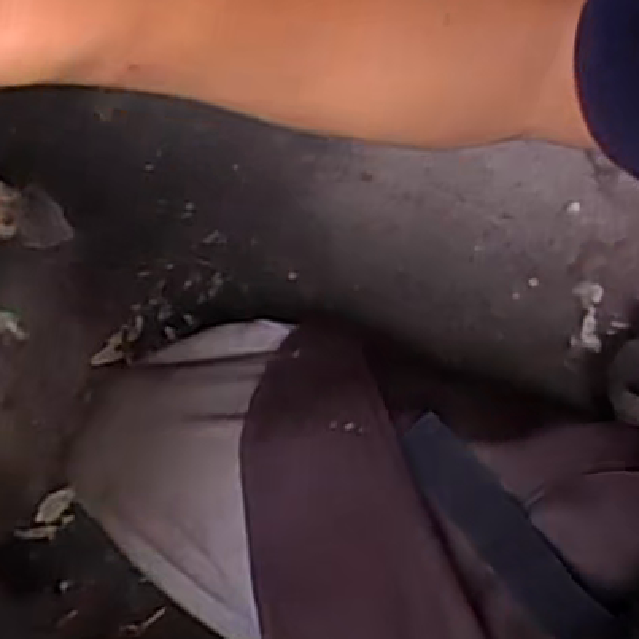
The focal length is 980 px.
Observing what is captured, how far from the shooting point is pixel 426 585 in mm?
530

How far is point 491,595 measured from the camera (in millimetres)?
516

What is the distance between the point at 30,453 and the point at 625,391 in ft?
1.79

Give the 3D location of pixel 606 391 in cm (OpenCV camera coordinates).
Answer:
(26.3, 6.6, 88.7)

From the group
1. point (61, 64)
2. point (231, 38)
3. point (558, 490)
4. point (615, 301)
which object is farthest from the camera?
point (615, 301)

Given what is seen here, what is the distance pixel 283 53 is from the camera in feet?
0.90

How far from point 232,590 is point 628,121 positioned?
0.41 m

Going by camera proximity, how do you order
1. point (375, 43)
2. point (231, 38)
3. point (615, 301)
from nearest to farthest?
point (231, 38) < point (375, 43) < point (615, 301)

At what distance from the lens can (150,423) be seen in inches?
24.47

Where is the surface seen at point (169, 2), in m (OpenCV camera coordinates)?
(-0.037, -0.078, 0.240)

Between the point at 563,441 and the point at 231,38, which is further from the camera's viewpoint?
the point at 563,441

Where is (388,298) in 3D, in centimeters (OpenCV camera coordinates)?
(6.9, -2.2, 97.8)

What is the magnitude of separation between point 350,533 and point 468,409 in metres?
0.10

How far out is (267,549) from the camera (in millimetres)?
588

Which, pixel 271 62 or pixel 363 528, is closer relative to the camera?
pixel 271 62

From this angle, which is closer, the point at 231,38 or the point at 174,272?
the point at 231,38

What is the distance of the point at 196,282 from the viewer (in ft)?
3.29

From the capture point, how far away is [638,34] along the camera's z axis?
32.7cm

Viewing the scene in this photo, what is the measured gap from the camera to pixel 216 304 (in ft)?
3.21

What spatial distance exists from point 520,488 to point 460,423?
0.05 metres

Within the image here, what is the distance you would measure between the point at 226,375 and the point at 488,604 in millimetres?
224

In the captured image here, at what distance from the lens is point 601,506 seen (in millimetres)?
524

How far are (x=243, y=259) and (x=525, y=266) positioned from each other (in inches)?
11.08
